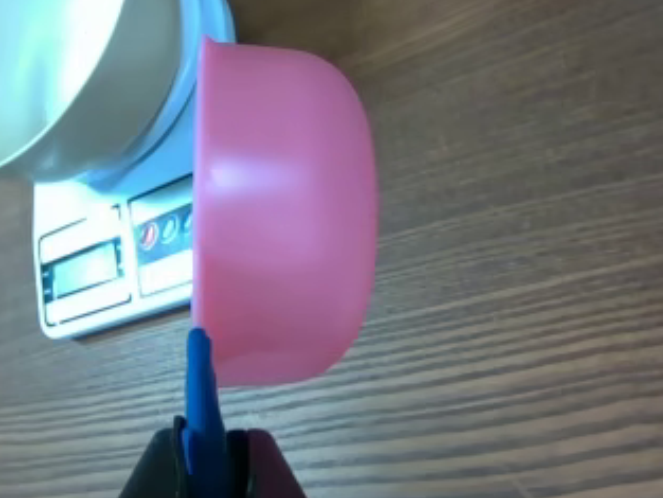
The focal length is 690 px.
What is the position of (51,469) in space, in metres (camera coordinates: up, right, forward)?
(-0.125, -0.157, 0.373)

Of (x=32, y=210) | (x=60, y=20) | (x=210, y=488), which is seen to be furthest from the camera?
(x=32, y=210)

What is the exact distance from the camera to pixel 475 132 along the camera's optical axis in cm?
30.5

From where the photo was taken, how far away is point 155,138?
0.346 metres

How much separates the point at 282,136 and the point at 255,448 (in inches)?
2.34

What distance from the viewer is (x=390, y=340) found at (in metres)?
0.301

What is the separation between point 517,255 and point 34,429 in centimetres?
28.6

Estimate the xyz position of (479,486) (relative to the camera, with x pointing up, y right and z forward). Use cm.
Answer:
(-8.8, 5.3, 27.3)

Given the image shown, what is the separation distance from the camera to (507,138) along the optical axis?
29.8 cm

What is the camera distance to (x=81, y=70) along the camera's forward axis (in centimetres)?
38.1

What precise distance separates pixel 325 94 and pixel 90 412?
0.981 feet

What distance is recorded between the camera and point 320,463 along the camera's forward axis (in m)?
0.303

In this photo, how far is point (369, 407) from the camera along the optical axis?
0.299m

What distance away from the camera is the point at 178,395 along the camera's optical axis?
0.345 m

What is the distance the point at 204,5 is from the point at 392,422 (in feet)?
0.760

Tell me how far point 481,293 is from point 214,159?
0.621ft

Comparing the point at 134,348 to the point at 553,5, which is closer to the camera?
the point at 553,5

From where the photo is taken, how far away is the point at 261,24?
1.235 ft

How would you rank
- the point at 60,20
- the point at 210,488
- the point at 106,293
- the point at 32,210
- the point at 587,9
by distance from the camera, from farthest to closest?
the point at 32,210 → the point at 60,20 → the point at 106,293 → the point at 587,9 → the point at 210,488

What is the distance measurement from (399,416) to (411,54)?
164 mm

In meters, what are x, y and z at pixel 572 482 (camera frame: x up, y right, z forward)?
(-0.081, 0.082, 0.260)

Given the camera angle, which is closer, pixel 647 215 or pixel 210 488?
pixel 210 488
